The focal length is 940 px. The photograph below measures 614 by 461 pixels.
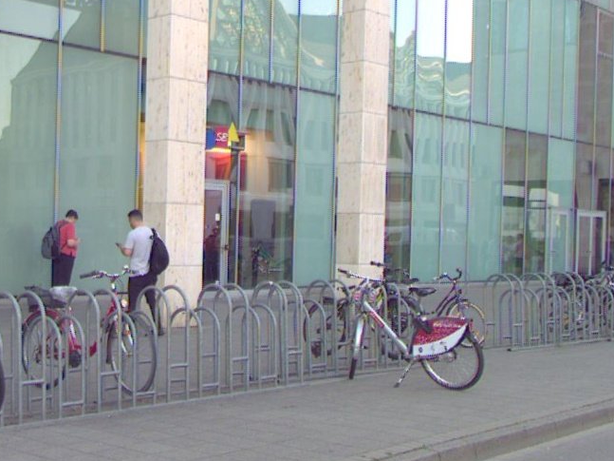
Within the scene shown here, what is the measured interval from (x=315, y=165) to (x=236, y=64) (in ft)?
11.1

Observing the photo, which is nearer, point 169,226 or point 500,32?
point 169,226

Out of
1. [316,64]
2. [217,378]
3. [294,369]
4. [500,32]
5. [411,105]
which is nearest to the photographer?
[217,378]

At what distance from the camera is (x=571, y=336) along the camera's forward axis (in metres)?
15.2

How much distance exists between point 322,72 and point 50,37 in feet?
26.2

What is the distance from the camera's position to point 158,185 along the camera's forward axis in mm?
14124

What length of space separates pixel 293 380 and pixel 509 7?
22483mm

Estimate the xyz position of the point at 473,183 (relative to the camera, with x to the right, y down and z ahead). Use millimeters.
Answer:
(4430, -1266, 28507)

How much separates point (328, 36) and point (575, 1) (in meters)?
13.5

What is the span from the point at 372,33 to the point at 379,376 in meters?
9.53

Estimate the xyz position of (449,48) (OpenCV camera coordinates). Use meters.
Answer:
(3.63, -4.74, 27.22)

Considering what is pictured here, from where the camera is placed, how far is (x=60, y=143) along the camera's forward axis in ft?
53.8

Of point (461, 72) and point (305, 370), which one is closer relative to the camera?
point (305, 370)

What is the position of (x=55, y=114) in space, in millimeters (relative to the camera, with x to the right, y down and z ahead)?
(-4442, -2010, 16333)

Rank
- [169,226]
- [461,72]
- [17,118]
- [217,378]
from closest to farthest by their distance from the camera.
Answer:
1. [217,378]
2. [169,226]
3. [17,118]
4. [461,72]

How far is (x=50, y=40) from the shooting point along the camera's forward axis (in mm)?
16181

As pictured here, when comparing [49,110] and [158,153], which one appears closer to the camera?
[158,153]

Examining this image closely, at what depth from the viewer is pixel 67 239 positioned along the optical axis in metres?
15.6

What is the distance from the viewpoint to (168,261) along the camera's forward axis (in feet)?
42.1

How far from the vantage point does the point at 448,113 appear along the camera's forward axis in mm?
27220

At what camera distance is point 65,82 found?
16539mm

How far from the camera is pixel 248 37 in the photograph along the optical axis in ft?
67.3

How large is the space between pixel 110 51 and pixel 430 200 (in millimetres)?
11640
